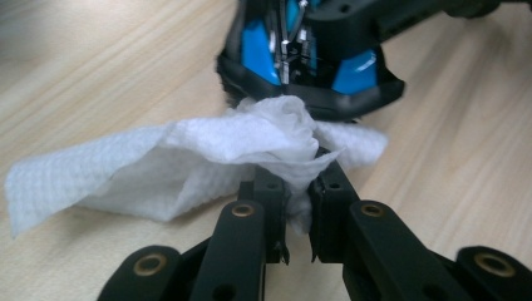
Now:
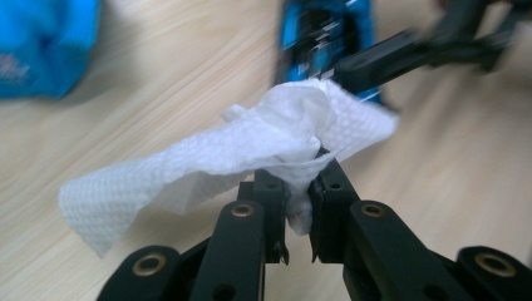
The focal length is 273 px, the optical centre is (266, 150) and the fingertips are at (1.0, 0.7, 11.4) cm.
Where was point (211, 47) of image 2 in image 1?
[148, 7]
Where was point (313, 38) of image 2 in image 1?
out of view
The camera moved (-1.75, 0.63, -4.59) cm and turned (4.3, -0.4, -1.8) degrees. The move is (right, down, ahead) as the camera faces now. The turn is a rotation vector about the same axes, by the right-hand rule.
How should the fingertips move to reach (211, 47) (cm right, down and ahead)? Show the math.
In image 1: (148, 7)
Lens distortion: small
Without the rotation = (148, 7) rotated by (-4.3, 0.4, 1.8) degrees = (158, 29)
Disparity in x = 158 - 211 = -53 px
Pixels from centre = 158 - 266 = -108 px
Depth = (focal length * move right - pixels from centre * move ahead) / disparity = (273 * (-1.75) - (-108) * (-4.59)) / (-53) = (-477.75 - 495.72) / (-53) = -973.47 / (-53) = 18.4 cm
Right of the camera = (x - centre x) * depth / focal length = (211 - 266) * 18.4 / 273 = -3.7 cm
Down from the camera = (y - centre y) * depth / focal length = (47 - 150) * 18.4 / 273 = -6.9 cm
From the fingertips = (right, down, depth) - fingertips = (-3.7, -6.9, 18.4) - (1.0, 0.7, 11.4) = (-4.7, -7.6, 7.0) cm
Would closing now pinch that exact spot? no
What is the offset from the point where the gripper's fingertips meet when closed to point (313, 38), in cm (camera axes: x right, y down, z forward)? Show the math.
In image 1: out of view, so can't triangulate
Depth by eye ≈ 16.4 cm
Right of the camera = (x - centre x) * depth / focal length = (313 - 266) * 16.4 / 273 = 2.8 cm
Down from the camera = (y - centre y) * depth / focal length = (38 - 150) * 16.4 / 273 = -6.7 cm
From the fingertips = (right, down, depth) - fingertips = (2.8, -6.7, 16.4) - (1.0, 0.7, 11.4) = (1.8, -7.4, 5.0) cm
Would closing now pinch that exact spot? no
